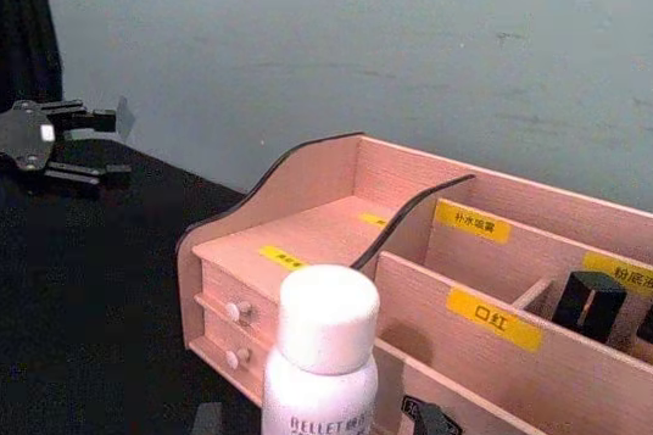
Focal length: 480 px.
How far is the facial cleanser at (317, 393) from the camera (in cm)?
17.6
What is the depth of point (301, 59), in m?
0.525
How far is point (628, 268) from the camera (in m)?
0.246
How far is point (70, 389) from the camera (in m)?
0.318
